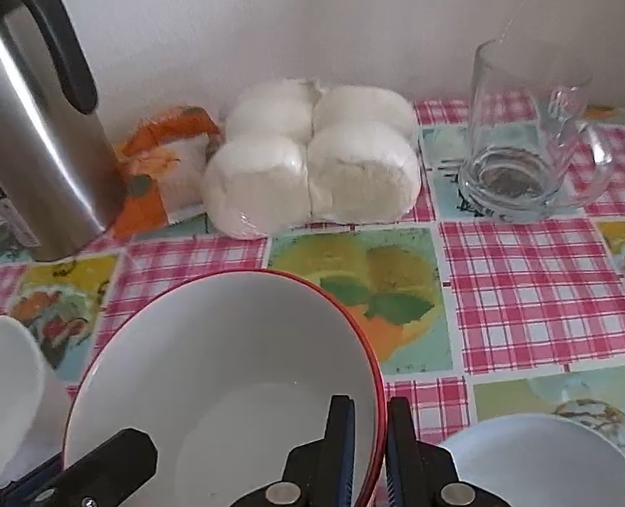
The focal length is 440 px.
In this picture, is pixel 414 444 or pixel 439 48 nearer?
pixel 414 444

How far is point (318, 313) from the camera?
13.9cm

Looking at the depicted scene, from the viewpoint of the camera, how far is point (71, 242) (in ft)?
1.142

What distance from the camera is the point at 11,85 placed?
0.254 meters

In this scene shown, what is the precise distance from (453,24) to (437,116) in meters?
0.107

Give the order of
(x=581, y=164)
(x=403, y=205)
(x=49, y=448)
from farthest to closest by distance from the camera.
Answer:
(x=581, y=164)
(x=403, y=205)
(x=49, y=448)

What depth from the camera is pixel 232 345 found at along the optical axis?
0.549 feet

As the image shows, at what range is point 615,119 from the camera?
1.203 ft

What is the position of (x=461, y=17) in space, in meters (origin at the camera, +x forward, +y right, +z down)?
(0.384, 0.144, -0.246)

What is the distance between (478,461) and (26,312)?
13.89 inches

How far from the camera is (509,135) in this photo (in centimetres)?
25.6

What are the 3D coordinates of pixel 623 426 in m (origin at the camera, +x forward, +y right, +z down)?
(0.183, 0.171, 0.093)

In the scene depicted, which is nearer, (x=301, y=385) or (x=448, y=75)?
(x=301, y=385)

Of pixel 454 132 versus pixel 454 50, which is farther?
pixel 454 50

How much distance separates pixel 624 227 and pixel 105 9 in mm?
529

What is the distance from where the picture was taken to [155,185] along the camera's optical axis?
1.062 feet

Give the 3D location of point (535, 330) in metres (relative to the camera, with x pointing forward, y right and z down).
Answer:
(0.232, 0.131, 0.044)

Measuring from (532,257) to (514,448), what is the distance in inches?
6.12

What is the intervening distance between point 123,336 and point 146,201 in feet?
0.626

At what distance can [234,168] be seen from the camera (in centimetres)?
27.3

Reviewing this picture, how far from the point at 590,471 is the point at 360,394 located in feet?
0.367

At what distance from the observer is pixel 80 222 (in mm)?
346

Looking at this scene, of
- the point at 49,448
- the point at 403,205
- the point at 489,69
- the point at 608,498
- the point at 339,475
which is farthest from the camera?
the point at 403,205
